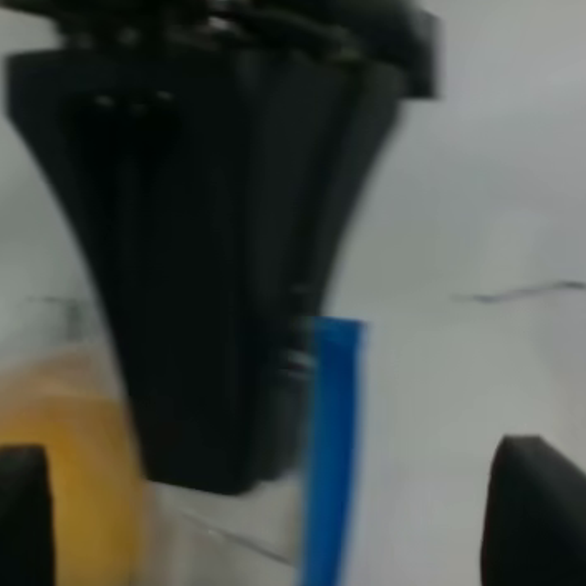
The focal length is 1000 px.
Prompt: In this wrist-cam shot, is the yellow fruit at column 91, row 492 on the left or the right side of the fingers?
Response: left

Prompt: How far is the yellow fruit at column 91, row 492 in front of your fingers, counting only the gripper's forward direction? (Unit: cm) Just the number.
Response: 11.7

